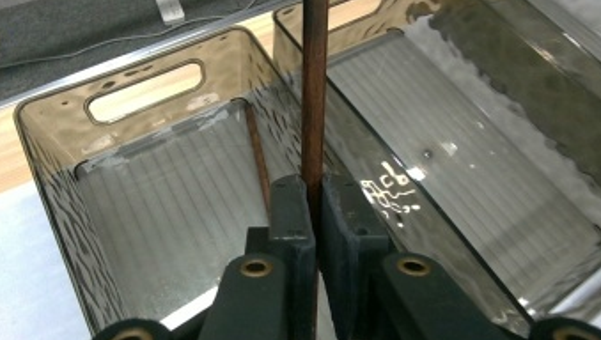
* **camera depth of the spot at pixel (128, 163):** 28.7cm.
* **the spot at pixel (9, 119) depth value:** 30.4cm.
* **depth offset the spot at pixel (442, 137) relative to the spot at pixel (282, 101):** 6.9cm.
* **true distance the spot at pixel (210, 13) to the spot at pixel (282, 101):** 117.5cm.
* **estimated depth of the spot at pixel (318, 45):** 8.3cm.
